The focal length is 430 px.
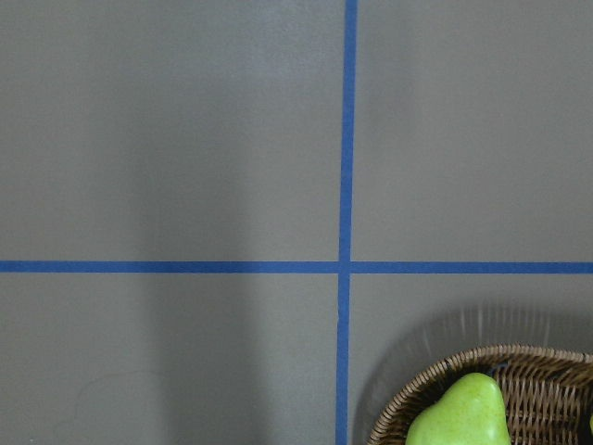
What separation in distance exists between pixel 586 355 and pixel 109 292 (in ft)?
1.256

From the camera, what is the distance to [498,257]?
36.1cm

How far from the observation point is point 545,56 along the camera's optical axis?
1.155 ft

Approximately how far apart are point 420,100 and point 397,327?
192 millimetres

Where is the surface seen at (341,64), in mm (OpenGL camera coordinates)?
(37, 130, -354)

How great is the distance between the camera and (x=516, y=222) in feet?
1.180

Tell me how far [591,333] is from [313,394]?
243 mm

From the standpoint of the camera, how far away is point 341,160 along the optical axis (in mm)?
359

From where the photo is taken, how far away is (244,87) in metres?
0.355

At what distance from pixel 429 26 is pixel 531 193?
0.163 meters

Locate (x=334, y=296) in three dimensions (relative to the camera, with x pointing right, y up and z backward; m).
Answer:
(0.032, -0.064, -0.364)

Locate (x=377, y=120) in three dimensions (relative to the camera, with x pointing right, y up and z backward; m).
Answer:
(0.067, 0.083, -0.356)

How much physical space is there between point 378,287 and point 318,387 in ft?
0.328

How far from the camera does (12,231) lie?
36.3cm

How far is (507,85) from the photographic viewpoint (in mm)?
354

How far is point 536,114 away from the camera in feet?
1.165

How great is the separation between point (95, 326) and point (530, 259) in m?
0.374

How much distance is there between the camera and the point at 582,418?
36.0 cm
